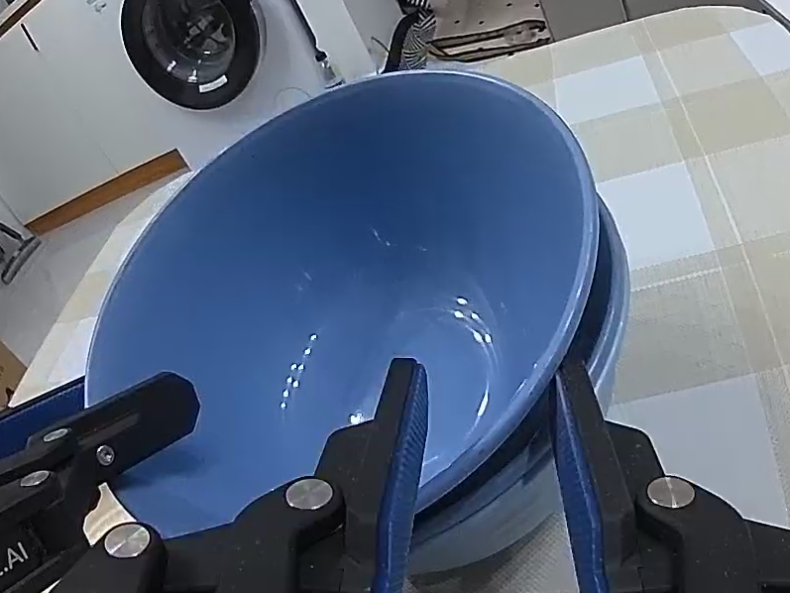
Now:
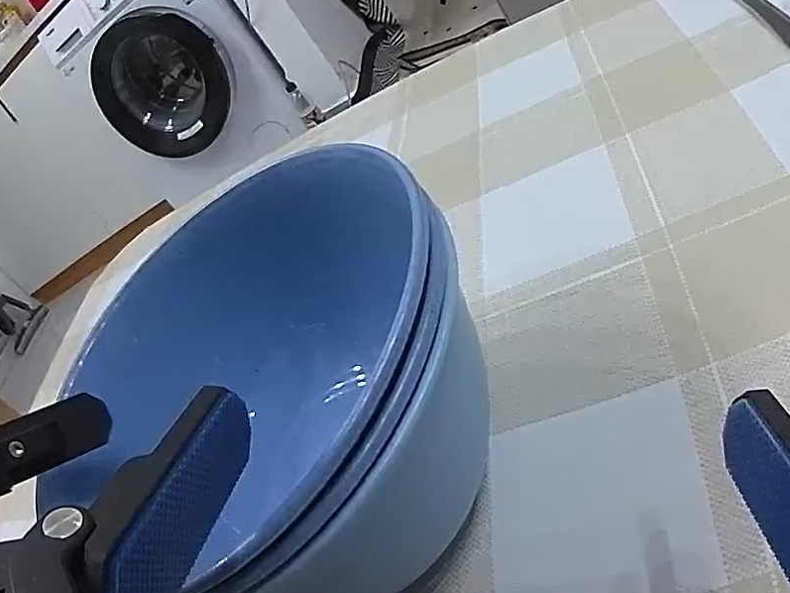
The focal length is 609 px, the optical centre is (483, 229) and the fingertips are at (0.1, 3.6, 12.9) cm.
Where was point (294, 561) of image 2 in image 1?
[466, 520]
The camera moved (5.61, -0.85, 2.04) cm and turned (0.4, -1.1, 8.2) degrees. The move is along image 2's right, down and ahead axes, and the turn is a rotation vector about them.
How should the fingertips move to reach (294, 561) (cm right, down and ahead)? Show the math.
In image 1: (466, 520)
Lens distortion: too large to triangulate
Depth ≈ 12.3 cm
Right of the camera ≈ -4.5 cm
Down from the camera ≈ 7.8 cm
From the fingertips = (right, down, depth) - fingertips = (-4.5, 7.8, 12.3) - (0.1, 3.6, 12.9) = (-4.6, 4.2, -0.6) cm
Would the fingertips close on that exact spot? no
